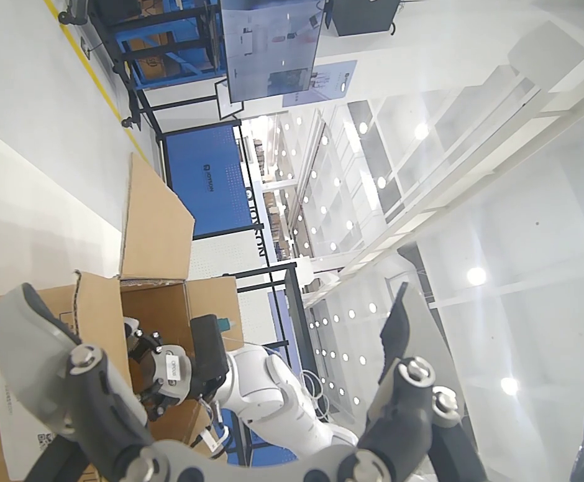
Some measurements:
Input: I'd like to know how much farther pixel <432, 198> is than pixel <69, 252> from where the camera is.
Output: 4.37 m.
Input: How far from the camera would you say pixel <314, 224> is?
Output: 6.11 m.
Input: Does the camera see pixel <317, 222> from a shorter distance than pixel <147, 118>?
Output: No.
Input: Pixel <367, 79> to pixel <432, 198>, how far?
Output: 2.00 m.
Input: what depth is pixel <367, 79> at
Output: 3.87 m.
Input: depth from camera for pixel <527, 175>
Output: 4.60 m.
